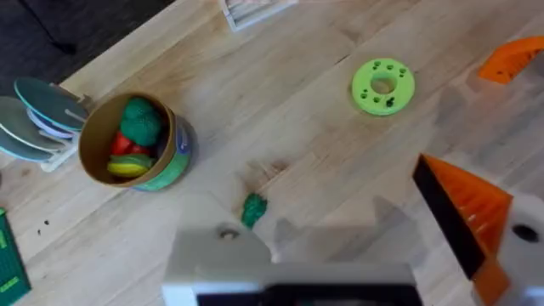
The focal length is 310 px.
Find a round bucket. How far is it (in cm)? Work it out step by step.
Location: (100, 127)
Endpoints: (82, 133), (189, 148)
Size in the image = sqrt((189 - 82)^2 + (148 - 133)^2) = 108 px
Physical size: about 14.9 cm
Depth = focal length * physical size / size in the image = 310 * 14.9 / 108 = 42.8 cm
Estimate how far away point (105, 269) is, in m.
0.47
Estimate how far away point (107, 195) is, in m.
0.51
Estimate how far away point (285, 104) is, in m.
0.50
